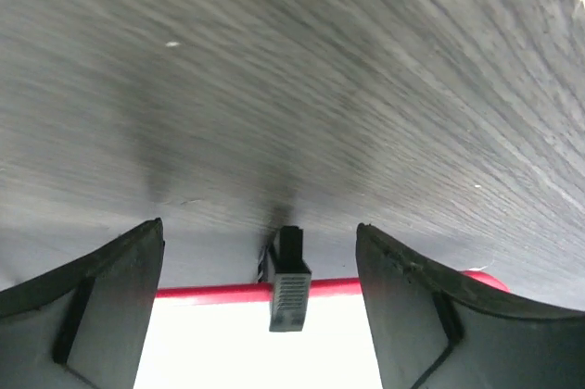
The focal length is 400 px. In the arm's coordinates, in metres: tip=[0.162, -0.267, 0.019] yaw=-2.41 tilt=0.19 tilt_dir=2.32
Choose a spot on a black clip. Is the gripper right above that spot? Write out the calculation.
Black clip: pixel (287, 280)
Going straight down, the gripper lands at: (258, 211)
Error right in the picture ≈ 0.010 m
Error up in the picture ≈ -0.004 m
Picture right, in the arm's axes = (cos(yaw), sin(yaw)) = (cos(-2.41), sin(-2.41)) = (-0.744, -0.668)
Picture up, in the arm's axes = (-sin(yaw), cos(yaw)) = (0.668, -0.744)
Move = error right · picture right + error up · picture up = 0.010 · (-0.744, -0.668) + (-0.004) · (0.668, -0.744) = (-0.010, -0.004) m
New position = tip + move = (0.162, -0.267) + (-0.010, -0.004) = (0.152, -0.271) m
Distance to move = √((-0.010)² + (-0.004)²) = 0.011 m
Lined up (within 0.02 m)? 0.011 < 0.02, so yes
